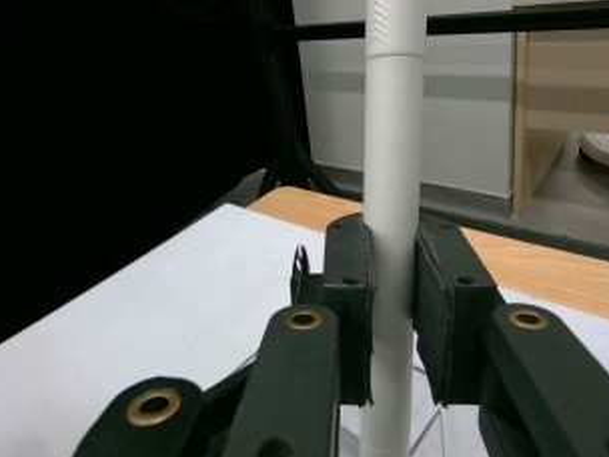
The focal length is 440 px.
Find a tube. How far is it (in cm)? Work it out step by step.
Position in the image: (395, 5)
Edges: (364, 222), (416, 222)
Apparent size = 416 − 364 = 52 px
True size ≈ 1.1 cm
Depth = focal length × true size ÷ apparent size = 440 × 1.1 ÷ 52 = 9.3 cm
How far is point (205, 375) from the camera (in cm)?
34.2
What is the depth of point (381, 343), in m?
0.099
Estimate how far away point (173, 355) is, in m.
0.367
